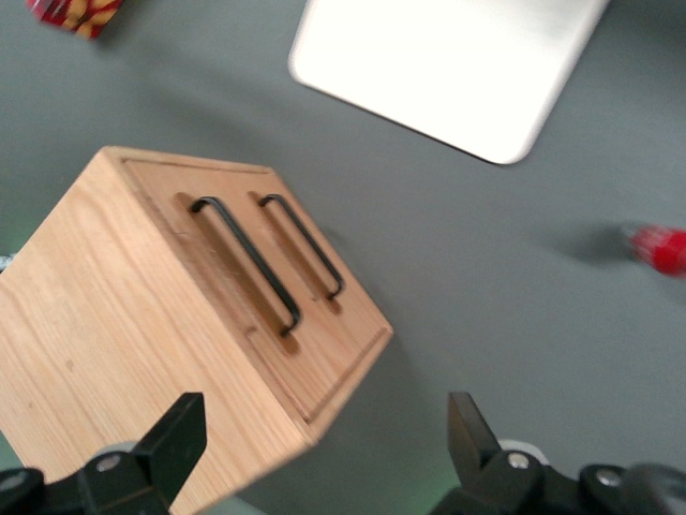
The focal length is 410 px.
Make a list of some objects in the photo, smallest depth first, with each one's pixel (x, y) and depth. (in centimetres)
- wooden cabinet: [157, 277]; 35.8 cm
- red bottle: [662, 248]; 45.2 cm
- white tray: [482, 78]; 57.0 cm

